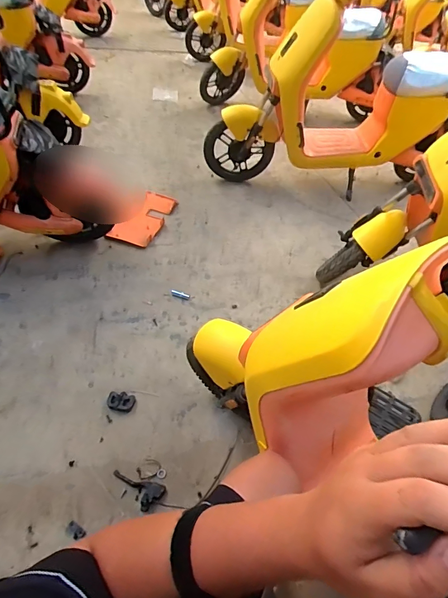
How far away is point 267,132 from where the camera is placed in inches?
78.62

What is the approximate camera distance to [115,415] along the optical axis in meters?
1.176

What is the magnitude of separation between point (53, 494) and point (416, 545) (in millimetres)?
1065

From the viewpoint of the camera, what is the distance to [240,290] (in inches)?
61.92

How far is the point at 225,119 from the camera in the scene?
1920 mm

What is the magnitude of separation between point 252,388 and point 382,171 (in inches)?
83.86

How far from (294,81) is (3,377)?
5.536 ft

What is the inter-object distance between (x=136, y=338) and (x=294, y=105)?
4.338 feet

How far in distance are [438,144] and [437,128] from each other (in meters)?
0.909

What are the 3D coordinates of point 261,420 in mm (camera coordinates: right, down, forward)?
(67, 216, 672)

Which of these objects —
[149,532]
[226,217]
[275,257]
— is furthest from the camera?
[226,217]

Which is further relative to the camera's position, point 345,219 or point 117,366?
point 345,219

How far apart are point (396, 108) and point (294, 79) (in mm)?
574

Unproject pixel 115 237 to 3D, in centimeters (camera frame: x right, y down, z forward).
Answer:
(-48.9, -27.5, 170.3)

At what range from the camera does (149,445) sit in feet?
3.663

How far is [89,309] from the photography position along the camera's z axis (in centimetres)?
139.7

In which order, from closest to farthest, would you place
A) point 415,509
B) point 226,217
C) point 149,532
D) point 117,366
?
point 415,509 → point 149,532 → point 117,366 → point 226,217

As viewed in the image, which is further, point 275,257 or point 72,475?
point 275,257

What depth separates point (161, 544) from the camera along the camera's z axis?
1.101 feet

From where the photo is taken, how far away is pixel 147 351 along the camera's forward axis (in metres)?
1.319

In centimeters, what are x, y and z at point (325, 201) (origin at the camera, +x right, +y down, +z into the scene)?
(57.7, -55.5, 215.3)

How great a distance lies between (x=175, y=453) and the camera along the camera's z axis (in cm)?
112.5

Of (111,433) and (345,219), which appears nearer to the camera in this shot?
(111,433)
